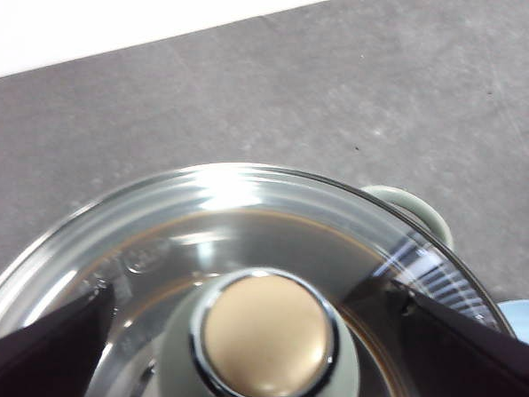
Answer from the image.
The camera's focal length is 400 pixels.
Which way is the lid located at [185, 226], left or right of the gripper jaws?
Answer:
Left.
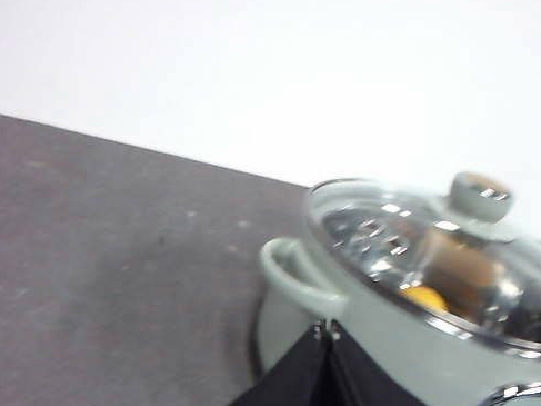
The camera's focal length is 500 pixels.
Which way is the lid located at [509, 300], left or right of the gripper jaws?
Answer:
Right.
